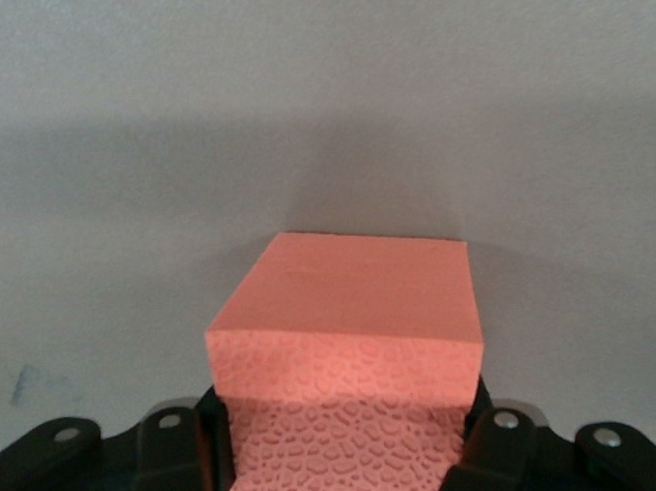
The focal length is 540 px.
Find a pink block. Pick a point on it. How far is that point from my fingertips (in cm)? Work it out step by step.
Where the fingertips would meet: at (355, 390), depth ≈ 16.4 cm
Pink block: at (346, 346), depth ≈ 11.7 cm
Ahead = object depth - fingertip depth = 11.7 - 16.4 = -4.7 cm
Right of the fingertips ≈ 0.1 cm
Down from the fingertips ≈ -2.7 cm
Straight-line distance = √(ahead² + right² + down²) = √((-4.7)² + 0.1² + (-2.7)²) = 5.4 cm
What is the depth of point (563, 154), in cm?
16.1
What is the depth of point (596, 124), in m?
0.158
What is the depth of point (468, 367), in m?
0.117
